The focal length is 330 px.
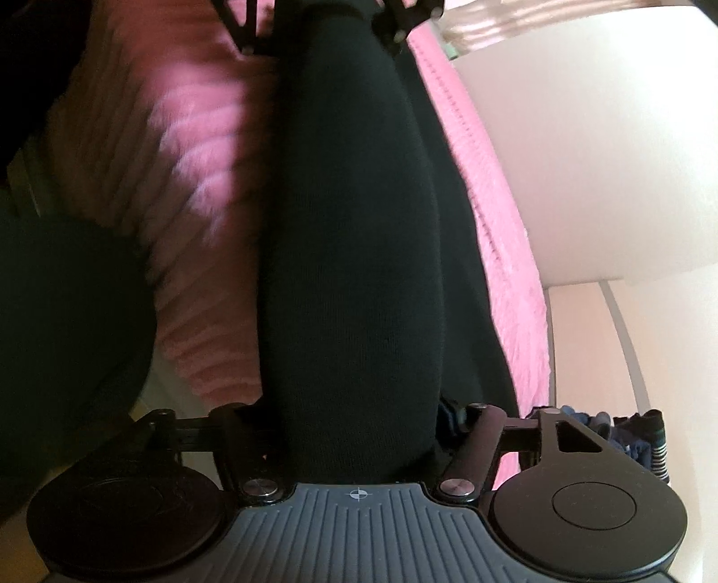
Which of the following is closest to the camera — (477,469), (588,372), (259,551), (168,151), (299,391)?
(259,551)

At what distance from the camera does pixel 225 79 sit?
0.513ft

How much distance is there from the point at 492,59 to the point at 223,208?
1.785 metres

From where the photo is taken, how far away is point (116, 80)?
5.09 inches

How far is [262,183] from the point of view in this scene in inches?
6.78

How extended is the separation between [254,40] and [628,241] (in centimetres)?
190.7

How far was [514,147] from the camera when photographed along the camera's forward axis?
1.439 metres

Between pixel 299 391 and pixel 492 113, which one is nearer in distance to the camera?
pixel 299 391

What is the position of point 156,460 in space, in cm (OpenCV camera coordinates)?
(-4.6, 3.3, 6.0)

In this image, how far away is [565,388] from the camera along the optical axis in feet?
3.342

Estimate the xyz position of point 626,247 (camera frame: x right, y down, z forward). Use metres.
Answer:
(1.401, -0.339, 1.378)

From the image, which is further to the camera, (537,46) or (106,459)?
(537,46)

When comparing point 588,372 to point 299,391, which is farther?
point 588,372

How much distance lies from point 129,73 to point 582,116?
1811 millimetres

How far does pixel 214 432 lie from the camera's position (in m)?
0.081

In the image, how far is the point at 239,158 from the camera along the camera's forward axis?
16.3 cm

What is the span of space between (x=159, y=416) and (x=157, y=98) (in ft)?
0.535

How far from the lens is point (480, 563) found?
40 mm

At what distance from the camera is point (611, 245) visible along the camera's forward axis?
1.419 meters

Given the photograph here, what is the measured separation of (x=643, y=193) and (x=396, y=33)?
69.05 inches

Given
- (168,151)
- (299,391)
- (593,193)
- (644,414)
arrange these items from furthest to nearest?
(593,193)
(644,414)
(168,151)
(299,391)

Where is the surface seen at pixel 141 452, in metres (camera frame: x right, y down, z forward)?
(-0.052, 0.033, 0.062)

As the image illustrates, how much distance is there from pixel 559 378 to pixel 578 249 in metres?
0.851
